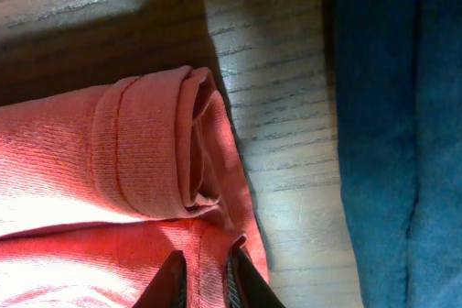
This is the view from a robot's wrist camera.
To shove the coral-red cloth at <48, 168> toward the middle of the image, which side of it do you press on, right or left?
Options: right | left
left
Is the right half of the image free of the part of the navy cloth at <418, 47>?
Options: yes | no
no
